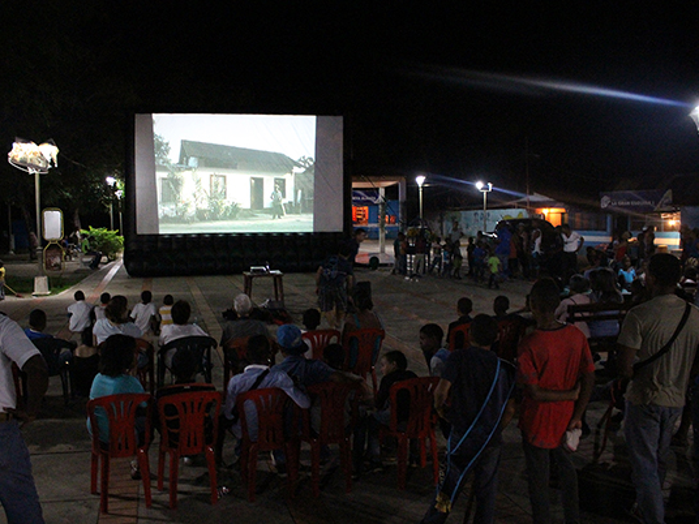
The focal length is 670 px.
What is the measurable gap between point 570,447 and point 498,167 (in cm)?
4563

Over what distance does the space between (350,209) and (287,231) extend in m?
2.11

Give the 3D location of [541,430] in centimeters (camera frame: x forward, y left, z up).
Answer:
(352, -101, -89)

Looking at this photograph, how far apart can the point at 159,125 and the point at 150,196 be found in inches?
80.7

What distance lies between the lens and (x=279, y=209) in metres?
20.2

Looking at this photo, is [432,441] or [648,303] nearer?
[648,303]

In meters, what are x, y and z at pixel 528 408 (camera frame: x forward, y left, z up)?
(3.57, -0.96, -0.79)

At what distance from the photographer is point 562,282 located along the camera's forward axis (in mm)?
15238

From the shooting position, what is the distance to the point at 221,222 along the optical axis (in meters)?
20.0

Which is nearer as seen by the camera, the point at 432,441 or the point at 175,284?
the point at 432,441

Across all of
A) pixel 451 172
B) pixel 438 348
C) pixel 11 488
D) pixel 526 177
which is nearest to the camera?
pixel 11 488

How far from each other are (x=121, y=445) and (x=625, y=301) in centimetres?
526

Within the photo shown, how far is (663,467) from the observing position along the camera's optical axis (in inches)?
150

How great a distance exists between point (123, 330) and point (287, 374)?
2.64m

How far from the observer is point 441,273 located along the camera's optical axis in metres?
19.0

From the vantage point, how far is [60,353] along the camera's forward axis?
254 inches

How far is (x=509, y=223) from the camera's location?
1929 cm

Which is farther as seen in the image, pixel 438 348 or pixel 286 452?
pixel 438 348

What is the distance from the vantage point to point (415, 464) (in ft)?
16.2

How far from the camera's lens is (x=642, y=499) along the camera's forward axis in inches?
144

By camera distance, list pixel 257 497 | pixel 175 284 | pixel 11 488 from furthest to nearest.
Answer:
pixel 175 284 > pixel 257 497 > pixel 11 488

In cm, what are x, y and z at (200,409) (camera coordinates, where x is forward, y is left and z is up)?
(424, 96, -95)

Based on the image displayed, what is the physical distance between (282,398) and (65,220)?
40.7 meters
